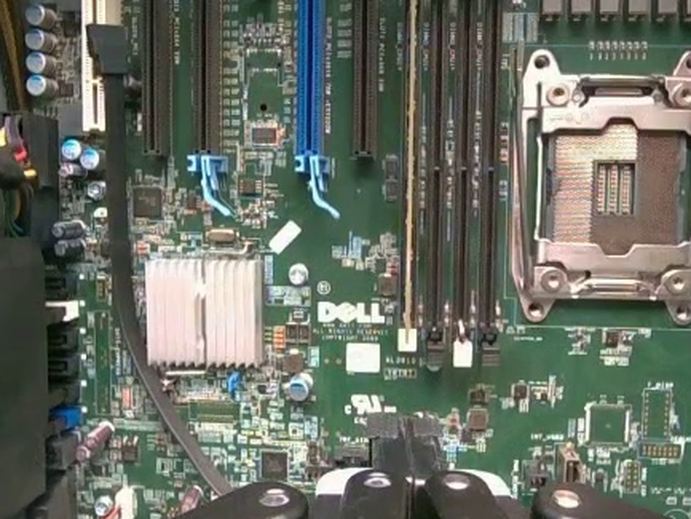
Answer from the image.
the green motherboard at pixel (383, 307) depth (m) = 0.252
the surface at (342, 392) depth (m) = 0.257
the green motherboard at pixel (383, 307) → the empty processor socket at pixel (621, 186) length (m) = 0.103
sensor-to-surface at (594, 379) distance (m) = 0.246
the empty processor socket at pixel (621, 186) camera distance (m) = 0.235
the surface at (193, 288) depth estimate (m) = 0.248
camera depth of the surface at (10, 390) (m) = 0.220
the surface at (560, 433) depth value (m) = 0.250
